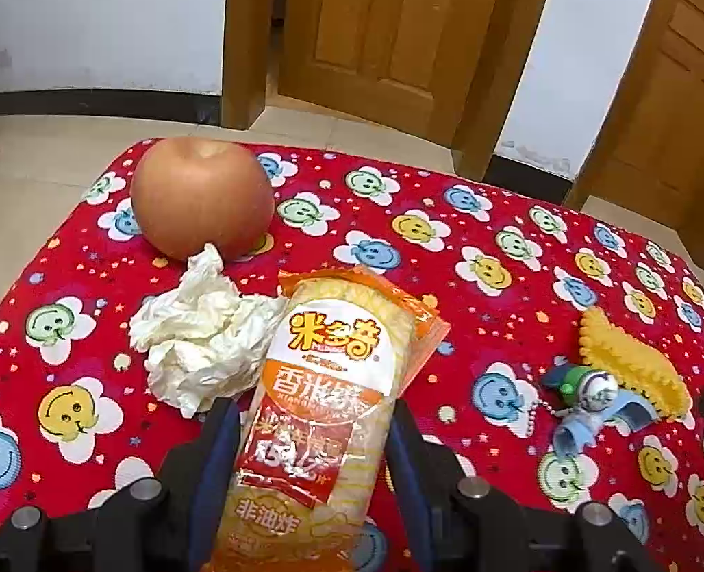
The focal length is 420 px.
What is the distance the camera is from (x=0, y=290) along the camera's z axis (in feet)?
2.608

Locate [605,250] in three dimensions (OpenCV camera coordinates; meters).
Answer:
(0.212, -0.031, 0.306)

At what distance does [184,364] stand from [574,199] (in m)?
1.658

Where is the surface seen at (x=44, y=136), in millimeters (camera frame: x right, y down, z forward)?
(-1197, -612, 1266)

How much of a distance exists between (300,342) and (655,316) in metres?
0.293

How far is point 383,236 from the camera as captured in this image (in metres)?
0.255

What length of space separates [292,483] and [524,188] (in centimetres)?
157.3

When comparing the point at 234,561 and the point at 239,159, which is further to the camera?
the point at 239,159

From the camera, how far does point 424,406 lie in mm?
179

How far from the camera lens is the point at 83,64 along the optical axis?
1.225 meters

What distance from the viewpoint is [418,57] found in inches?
54.90

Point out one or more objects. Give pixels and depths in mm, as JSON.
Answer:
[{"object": "small blue-green toy", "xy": [587, 403], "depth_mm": 165}, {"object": "apple", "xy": [200, 197], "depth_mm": 183}, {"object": "red flowered tablecloth", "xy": [492, 286], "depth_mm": 242}, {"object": "crumpled white tissue", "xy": [203, 333], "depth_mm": 136}, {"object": "orange rice-cracker snack packet", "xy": [320, 429], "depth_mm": 98}]

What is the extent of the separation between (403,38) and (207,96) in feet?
2.451

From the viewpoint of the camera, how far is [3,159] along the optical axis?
1140 mm

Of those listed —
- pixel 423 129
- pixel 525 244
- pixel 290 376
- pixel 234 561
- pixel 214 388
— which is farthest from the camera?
pixel 423 129

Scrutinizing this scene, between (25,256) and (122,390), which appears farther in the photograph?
(25,256)

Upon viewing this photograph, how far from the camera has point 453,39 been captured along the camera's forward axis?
1300 mm

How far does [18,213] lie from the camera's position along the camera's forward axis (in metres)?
0.978
